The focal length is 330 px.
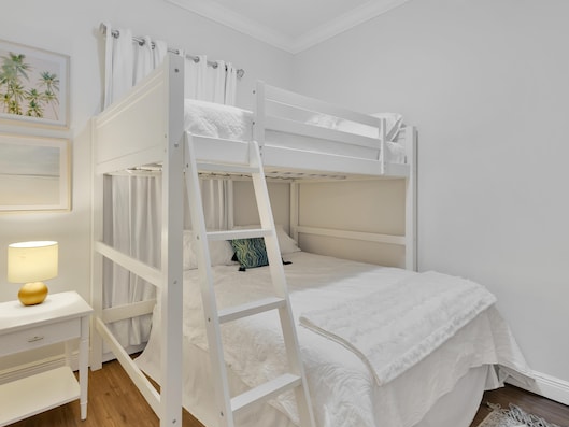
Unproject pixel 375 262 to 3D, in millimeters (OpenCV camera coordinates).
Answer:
(806, 434, 2902)

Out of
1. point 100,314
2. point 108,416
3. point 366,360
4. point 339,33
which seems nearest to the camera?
point 366,360

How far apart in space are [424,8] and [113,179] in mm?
2652

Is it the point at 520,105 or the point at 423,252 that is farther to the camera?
the point at 423,252

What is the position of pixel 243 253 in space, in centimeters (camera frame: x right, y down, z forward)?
(-32, 31, 260)

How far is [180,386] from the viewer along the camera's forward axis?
1293mm

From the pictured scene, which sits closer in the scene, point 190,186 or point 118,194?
point 190,186

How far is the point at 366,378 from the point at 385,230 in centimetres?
183

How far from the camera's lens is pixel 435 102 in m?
2.47

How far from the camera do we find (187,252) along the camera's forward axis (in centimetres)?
250

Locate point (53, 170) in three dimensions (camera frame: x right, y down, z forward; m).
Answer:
(-1.48, -0.28, 2.16)

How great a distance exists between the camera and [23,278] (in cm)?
177

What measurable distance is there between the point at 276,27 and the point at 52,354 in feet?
10.8

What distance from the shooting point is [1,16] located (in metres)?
1.99

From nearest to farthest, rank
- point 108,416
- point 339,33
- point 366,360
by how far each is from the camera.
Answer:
point 366,360
point 108,416
point 339,33

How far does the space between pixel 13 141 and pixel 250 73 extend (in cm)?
202

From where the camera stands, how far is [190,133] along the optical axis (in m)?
1.34

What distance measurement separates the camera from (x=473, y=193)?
7.50 ft

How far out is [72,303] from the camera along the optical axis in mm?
1905

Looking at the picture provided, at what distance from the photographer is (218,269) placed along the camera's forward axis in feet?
8.29

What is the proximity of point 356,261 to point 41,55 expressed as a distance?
2701mm

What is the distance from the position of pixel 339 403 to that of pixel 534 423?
143 centimetres

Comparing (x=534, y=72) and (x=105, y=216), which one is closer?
(x=534, y=72)
